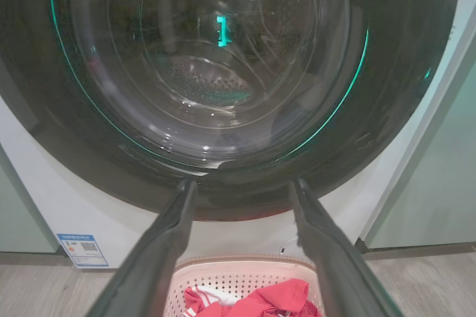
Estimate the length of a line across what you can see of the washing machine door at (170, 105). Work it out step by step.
Actual span ≈ 47.0 cm
Edge pixels: (8, 105), (418, 105)
Span in the image = 418 − 8 = 410 px
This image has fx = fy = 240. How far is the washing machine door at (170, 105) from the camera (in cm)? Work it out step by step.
Distance from the camera = focal length × actual span / span in the image = 240 × 47.0 / 410 = 27.5 cm
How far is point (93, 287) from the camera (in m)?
0.519
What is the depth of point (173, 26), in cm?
29.0
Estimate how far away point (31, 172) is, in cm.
35.8
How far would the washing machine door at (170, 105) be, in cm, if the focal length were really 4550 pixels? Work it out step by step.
Distance from the camera = focal length × actual span / span in the image = 4550 × 47.0 / 410 = 521.6 cm
